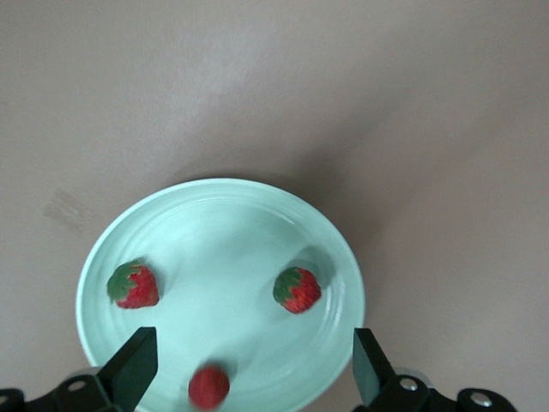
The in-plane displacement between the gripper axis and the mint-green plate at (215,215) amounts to 3.3 cm to the left and 5.2 cm up.
